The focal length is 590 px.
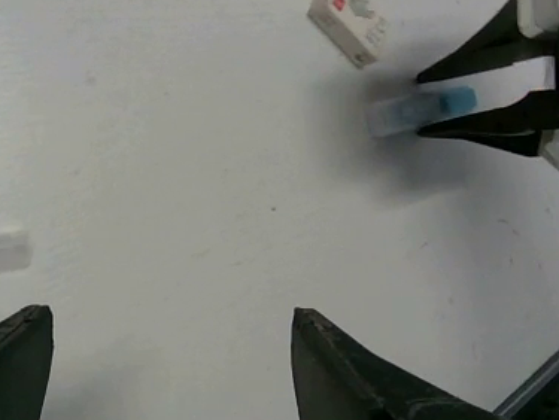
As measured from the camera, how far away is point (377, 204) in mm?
407

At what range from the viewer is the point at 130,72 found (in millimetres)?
281

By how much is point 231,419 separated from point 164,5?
0.219 meters

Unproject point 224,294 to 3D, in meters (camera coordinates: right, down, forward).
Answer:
(-0.029, 0.045, 0.310)

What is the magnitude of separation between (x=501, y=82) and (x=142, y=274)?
15.39 inches

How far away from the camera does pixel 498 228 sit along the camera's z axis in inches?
20.47

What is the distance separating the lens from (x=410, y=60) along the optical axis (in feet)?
1.465

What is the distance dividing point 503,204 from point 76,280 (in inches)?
15.42

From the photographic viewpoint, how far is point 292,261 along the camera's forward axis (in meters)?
0.348

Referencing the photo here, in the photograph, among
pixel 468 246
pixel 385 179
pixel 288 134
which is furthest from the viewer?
pixel 468 246

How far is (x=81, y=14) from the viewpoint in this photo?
26.5 centimetres

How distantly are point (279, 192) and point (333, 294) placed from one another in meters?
0.075

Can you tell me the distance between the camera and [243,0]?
337mm

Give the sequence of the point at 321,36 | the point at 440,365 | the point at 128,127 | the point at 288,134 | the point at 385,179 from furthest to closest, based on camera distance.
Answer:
the point at 440,365 > the point at 385,179 > the point at 321,36 > the point at 288,134 > the point at 128,127

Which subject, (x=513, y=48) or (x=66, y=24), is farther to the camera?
(x=513, y=48)

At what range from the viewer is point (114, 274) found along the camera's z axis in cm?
26.5

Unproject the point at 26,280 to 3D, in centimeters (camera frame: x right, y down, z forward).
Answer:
(-10.7, 3.0, 23.5)

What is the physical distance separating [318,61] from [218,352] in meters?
0.190

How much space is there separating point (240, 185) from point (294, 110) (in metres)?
0.064

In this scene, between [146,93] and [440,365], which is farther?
[440,365]

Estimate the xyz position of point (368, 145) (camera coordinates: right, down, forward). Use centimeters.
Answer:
(5.8, -4.2, 40.6)

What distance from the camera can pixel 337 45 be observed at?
1.281 feet

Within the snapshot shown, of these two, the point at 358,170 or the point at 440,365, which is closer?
the point at 358,170
